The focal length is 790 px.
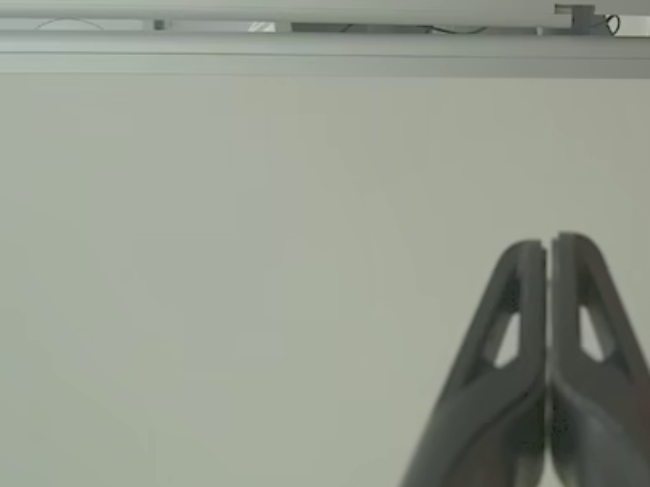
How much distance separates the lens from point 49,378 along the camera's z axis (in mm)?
951

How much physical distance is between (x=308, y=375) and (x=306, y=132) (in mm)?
265

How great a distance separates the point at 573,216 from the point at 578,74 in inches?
5.19

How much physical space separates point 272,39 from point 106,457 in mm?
523

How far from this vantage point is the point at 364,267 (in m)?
0.795

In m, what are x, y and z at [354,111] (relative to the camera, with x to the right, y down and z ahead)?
(0.026, -0.119, 0.728)

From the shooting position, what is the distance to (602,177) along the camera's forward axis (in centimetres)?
68.4

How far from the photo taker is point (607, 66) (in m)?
0.639

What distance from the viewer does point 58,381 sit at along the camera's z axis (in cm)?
95.0

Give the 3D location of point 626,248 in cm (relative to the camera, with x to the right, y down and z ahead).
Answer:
(27.5, 0.7, 70.0)

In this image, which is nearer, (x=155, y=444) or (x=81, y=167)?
(x=81, y=167)

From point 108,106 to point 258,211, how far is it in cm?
16.0

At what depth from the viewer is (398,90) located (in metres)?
0.708

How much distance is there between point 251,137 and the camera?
2.516 feet

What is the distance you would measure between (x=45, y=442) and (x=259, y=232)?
14.79 inches

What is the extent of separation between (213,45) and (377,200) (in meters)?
0.197

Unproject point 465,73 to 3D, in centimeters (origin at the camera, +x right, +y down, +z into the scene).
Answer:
(11.9, -14.9, 68.1)

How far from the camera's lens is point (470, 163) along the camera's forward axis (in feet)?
2.351

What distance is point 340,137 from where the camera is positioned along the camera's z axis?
743 mm
